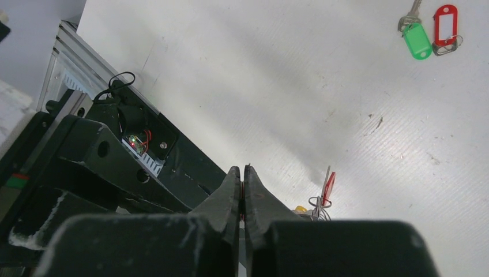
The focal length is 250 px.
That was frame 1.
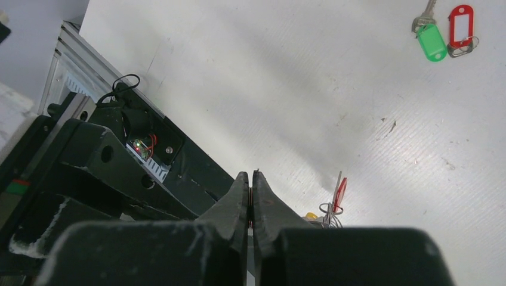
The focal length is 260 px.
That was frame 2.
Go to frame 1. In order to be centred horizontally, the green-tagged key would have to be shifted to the left.
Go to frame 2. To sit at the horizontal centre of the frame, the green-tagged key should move left.
